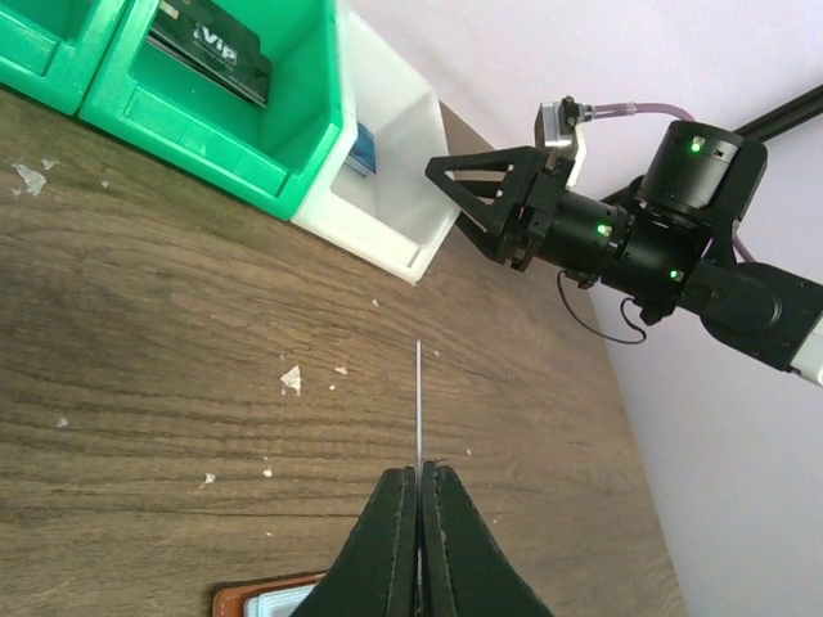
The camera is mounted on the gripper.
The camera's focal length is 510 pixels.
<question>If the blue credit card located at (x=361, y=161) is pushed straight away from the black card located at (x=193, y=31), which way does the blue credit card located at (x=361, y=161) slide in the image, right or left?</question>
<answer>right</answer>
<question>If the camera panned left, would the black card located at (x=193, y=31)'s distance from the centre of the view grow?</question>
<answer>no</answer>
